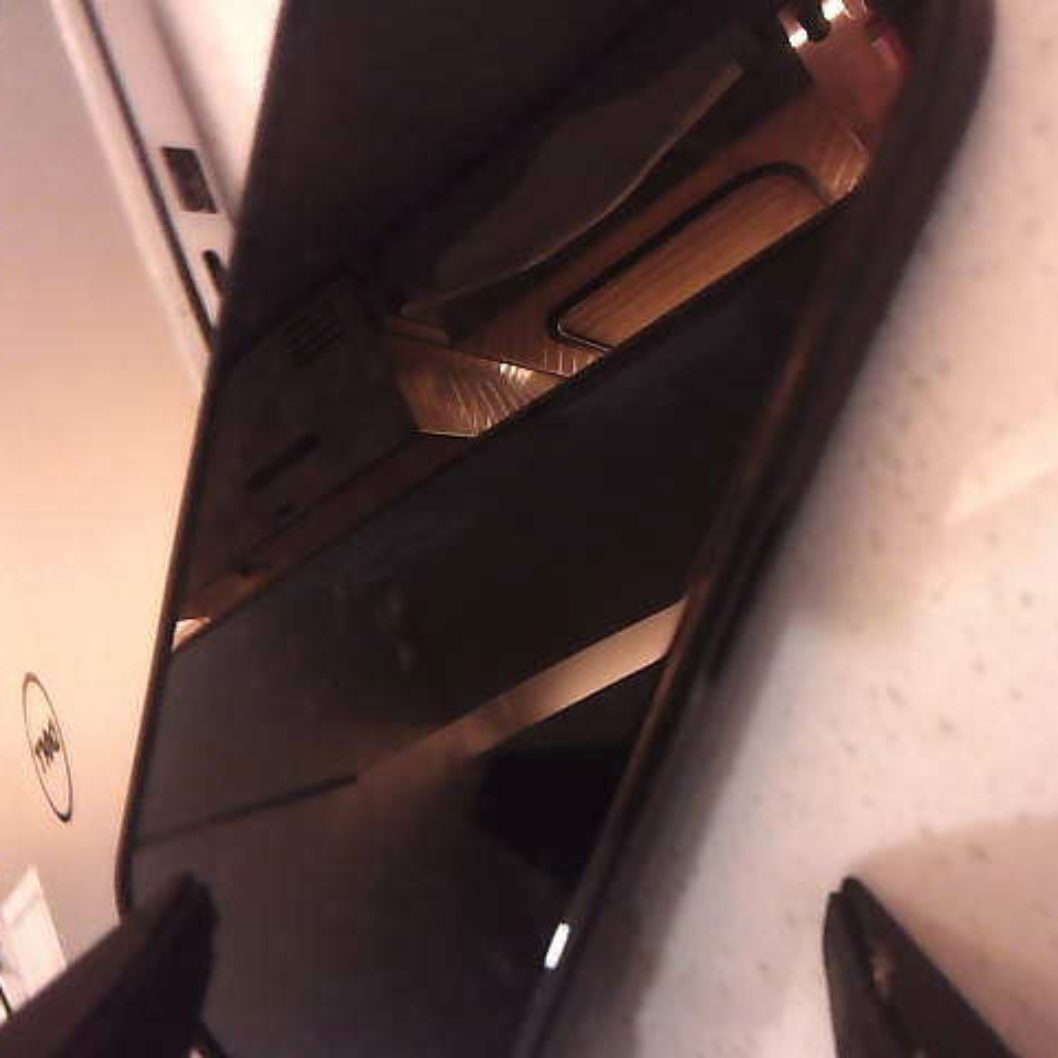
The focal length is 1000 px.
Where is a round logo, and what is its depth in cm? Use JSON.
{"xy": [42, 728], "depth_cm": 24.1}
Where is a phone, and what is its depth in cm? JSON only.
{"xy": [556, 413], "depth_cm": 10.1}
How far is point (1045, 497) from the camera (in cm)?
7.8
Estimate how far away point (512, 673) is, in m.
0.110
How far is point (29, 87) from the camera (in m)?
0.178
